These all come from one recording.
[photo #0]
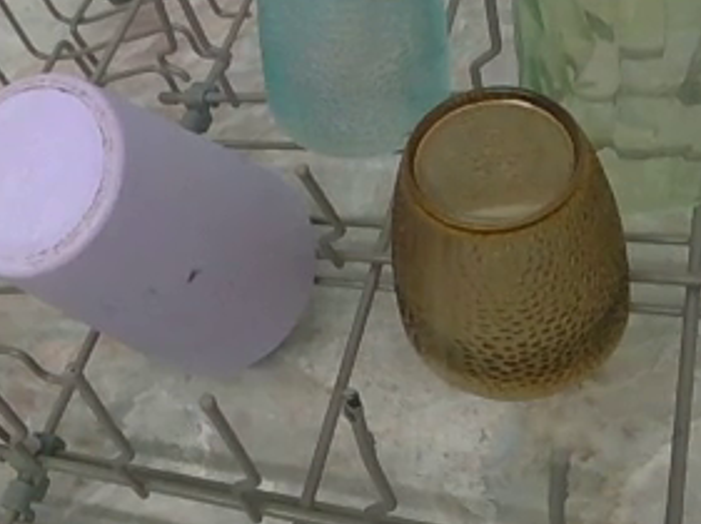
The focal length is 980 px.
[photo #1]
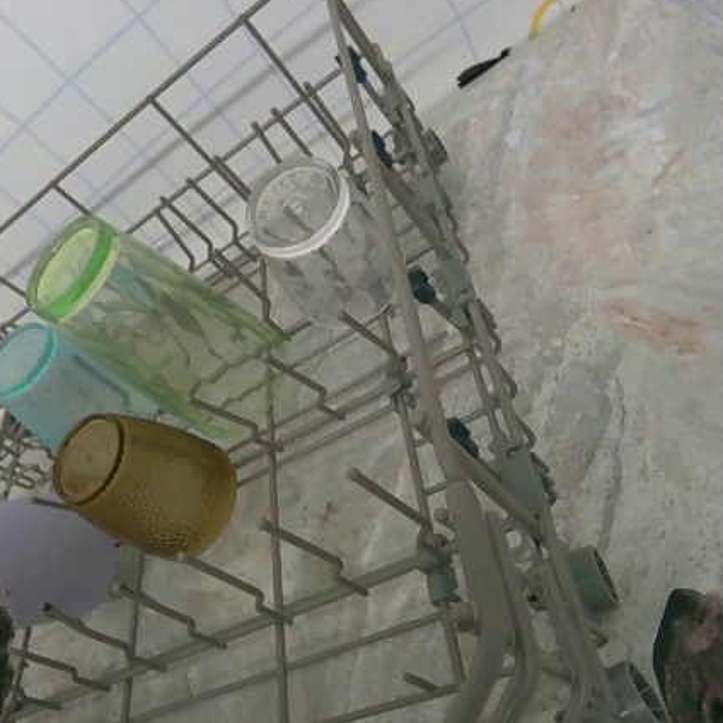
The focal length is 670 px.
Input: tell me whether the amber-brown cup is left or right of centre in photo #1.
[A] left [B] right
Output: A
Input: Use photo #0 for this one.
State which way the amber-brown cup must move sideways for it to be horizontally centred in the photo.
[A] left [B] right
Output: A
